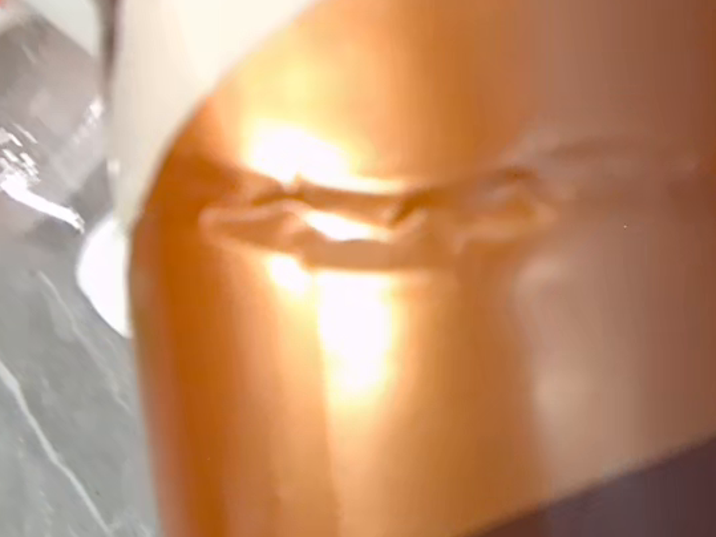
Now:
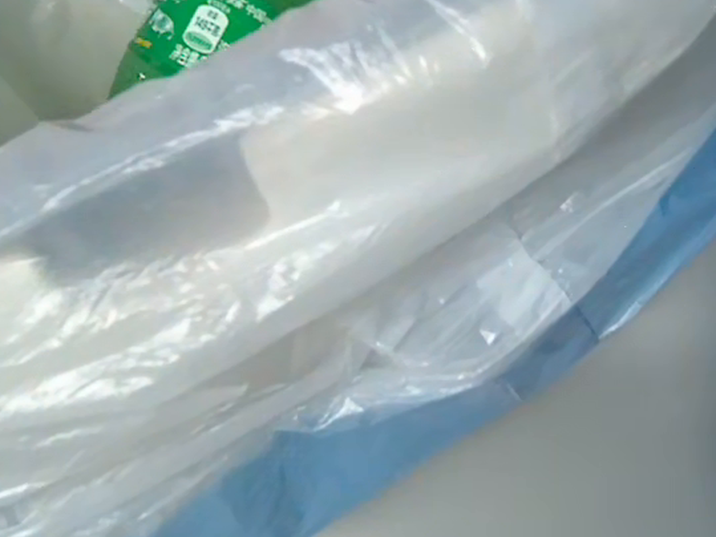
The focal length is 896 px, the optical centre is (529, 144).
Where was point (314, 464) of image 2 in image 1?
out of view
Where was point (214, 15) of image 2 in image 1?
out of view
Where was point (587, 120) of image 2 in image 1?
out of view
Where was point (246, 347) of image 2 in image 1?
out of view
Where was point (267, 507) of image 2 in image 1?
out of view
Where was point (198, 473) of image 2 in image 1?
out of view
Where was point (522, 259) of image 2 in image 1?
out of view
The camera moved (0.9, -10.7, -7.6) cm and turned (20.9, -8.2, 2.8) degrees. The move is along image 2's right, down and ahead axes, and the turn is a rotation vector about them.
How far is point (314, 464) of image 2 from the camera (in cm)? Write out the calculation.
In image 1: out of view, so can't triangulate
Depth ~ 17.3 cm
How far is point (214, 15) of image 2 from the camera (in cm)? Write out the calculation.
In image 1: out of view, so can't triangulate
Depth ~ 28.6 cm
